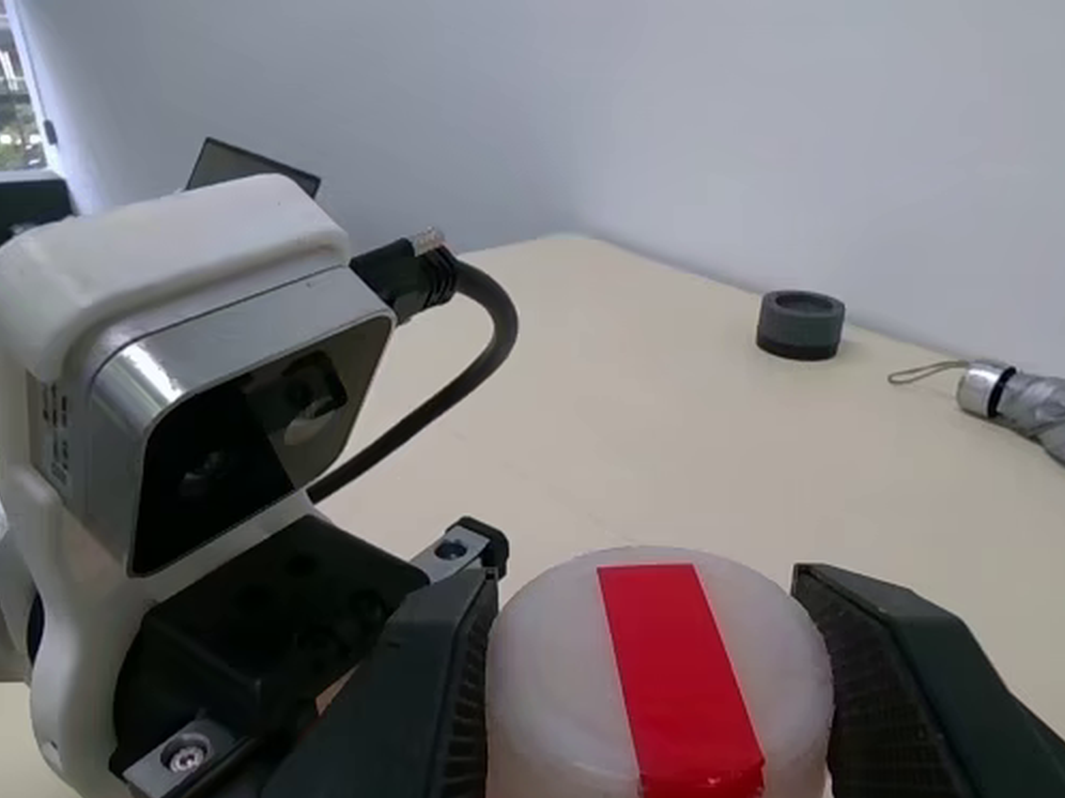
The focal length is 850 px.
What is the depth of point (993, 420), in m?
0.558
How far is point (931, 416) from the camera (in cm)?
56.6
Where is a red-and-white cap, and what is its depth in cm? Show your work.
Position in the image: (659, 685)
Opposite edges: (490, 733), (826, 733)
Apparent size = 826 − 490 = 336 px
Physical size ≈ 3.4 cm
Distance = focal length × physical size ÷ apparent size = 850 × 3.4 ÷ 336 = 8.6 cm
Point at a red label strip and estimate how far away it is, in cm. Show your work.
Position in the image: (696, 747)
Opposite edges: (630, 726), (744, 710)
Apparent size = √((744 − 630)² + (726 − 710)²) = 115 px
Physical size ≈ 1.1 cm
Distance = focal length × physical size ÷ apparent size = 850 × 1.1 ÷ 115 = 8.1 cm
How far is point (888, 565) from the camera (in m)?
0.417
